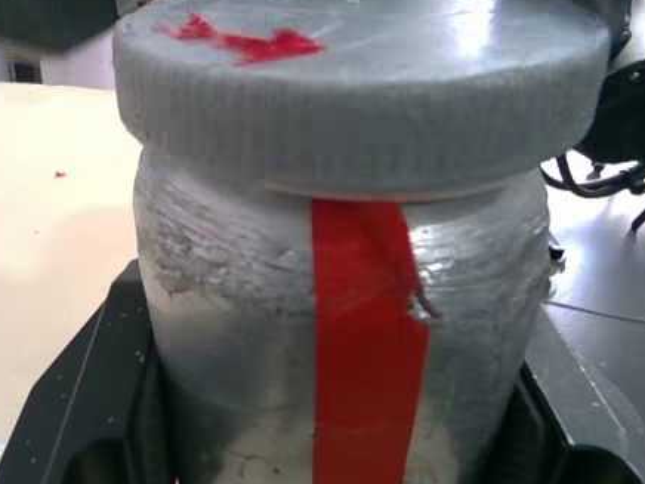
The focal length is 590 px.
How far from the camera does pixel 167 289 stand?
0.059 meters

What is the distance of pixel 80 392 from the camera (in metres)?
0.060

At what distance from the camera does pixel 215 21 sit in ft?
0.198

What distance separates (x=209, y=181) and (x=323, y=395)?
24 millimetres

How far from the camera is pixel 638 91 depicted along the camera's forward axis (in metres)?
0.284

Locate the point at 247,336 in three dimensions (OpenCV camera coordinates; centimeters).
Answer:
(-0.7, 0.9, 5.6)

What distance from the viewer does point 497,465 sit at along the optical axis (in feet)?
0.228

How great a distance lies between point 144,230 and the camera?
0.060m

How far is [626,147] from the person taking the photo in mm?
310

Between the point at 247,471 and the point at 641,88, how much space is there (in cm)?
28.5

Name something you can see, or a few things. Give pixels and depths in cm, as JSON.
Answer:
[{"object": "jar", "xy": [346, 375], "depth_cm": 5.7}]

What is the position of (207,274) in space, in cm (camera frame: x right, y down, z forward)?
(-1.1, 0.3, 5.6)

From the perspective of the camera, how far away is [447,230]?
0.185ft

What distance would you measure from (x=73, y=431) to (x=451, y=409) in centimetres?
3.8
